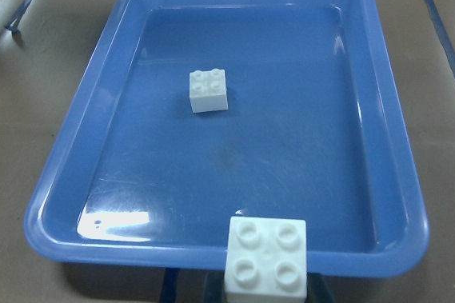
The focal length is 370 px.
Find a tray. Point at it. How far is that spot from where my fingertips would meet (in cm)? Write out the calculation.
Where the fingertips would meet: pixel (264, 298), depth ~ 16.0 cm
Tray: pixel (145, 180), depth ~ 28.1 cm
Forward = object depth - fingertip depth = 28.1 - 16.0 = 12.1 cm
Right of the fingertips ~ -8.3 cm
Down from the fingertips ~ -4.4 cm
Straight-line distance = sqrt(forward**2 + right**2 + down**2) = sqrt(12.1**2 + (-8.3)**2 + (-4.4)**2) = 15.3 cm
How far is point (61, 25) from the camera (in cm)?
40.5
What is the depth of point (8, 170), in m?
0.297
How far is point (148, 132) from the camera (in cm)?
30.8
